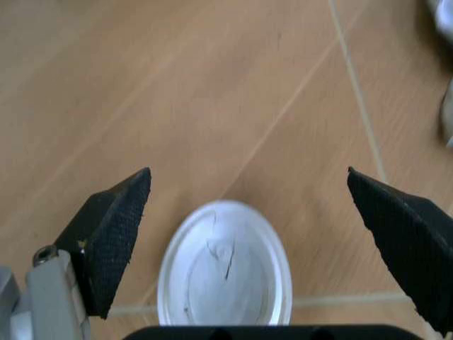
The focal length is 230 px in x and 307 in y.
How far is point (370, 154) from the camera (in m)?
0.22
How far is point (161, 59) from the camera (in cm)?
28.9
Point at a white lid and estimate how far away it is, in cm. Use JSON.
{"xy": [225, 275], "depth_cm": 18.6}
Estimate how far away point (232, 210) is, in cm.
19.7
